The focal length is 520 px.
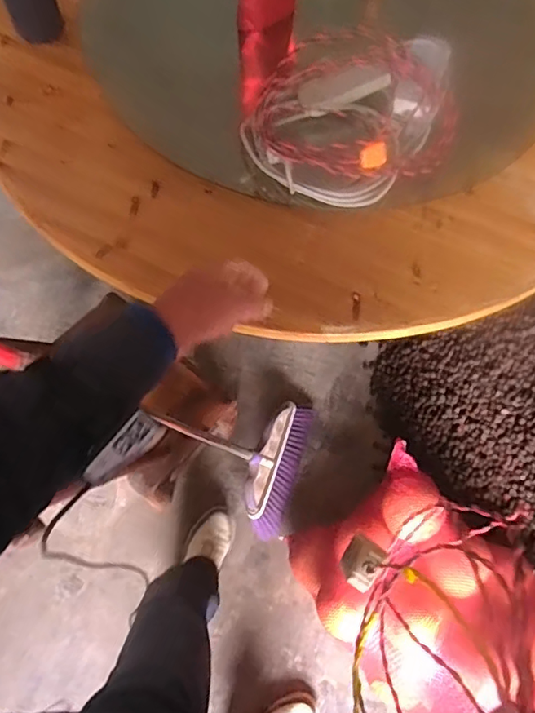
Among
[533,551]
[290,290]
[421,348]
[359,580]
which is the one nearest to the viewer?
[359,580]

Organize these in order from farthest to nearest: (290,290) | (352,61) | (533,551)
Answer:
(533,551)
(352,61)
(290,290)

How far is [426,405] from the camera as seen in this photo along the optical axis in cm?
147.4

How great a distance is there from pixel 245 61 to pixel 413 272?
614 mm

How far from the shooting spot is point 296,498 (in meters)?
1.495

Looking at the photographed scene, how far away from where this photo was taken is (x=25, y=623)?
4.225ft

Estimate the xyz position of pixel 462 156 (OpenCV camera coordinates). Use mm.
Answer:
(349, -359, 936)

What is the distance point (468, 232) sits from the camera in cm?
92.3

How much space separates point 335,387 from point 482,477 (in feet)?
1.538

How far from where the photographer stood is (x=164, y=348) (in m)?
0.440

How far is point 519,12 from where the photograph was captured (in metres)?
1.079

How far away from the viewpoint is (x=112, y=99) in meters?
1.396

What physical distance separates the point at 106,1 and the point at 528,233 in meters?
1.143

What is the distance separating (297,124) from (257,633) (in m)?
1.171

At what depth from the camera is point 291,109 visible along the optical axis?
3.024 feet

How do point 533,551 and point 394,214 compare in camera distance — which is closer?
point 394,214

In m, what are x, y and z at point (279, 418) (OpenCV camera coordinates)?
(0.031, 0.164, 1.371)

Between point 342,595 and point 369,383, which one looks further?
point 369,383

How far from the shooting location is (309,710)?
1.252 m

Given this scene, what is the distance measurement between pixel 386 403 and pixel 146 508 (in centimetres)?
73.9

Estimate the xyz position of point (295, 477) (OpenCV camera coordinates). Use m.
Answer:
(0.080, 0.343, 1.478)

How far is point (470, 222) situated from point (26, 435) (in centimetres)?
83.0
